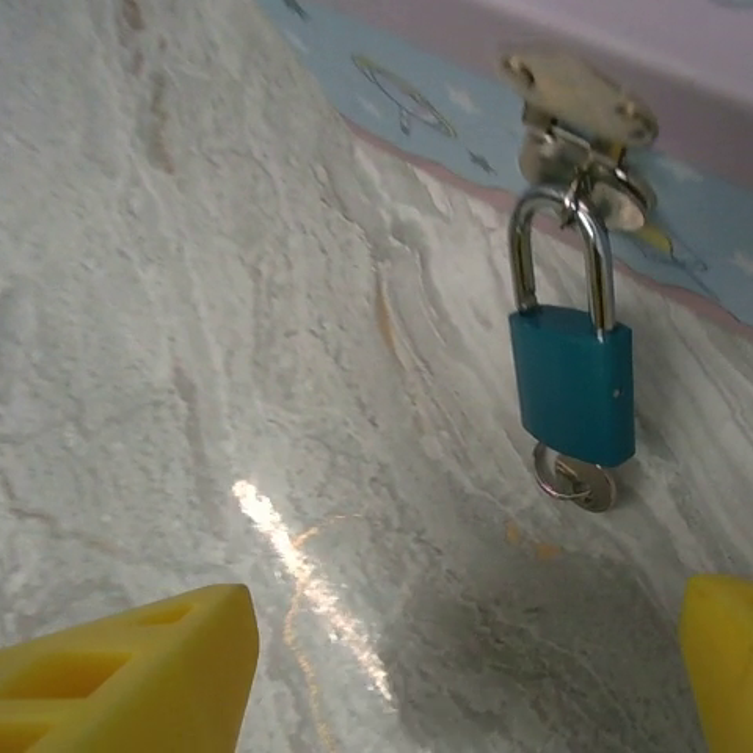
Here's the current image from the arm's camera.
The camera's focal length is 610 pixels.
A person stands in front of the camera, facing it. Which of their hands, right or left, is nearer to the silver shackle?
left
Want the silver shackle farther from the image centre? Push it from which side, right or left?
left
